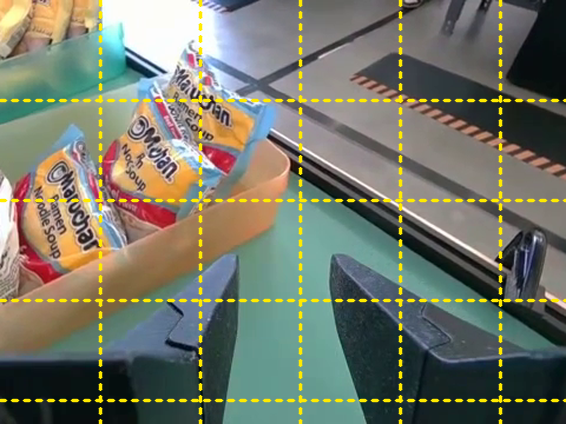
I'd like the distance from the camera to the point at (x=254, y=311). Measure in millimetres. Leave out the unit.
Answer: 279
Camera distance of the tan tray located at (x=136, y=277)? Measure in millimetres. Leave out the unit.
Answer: 256
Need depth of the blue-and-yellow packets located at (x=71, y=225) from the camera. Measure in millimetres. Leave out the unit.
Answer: 260
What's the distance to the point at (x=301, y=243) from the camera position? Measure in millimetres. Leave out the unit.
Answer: 324
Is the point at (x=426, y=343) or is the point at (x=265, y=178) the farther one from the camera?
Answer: point at (x=265, y=178)
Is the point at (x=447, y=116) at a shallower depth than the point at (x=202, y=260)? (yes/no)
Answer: No.
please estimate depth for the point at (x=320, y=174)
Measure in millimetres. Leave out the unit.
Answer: 364
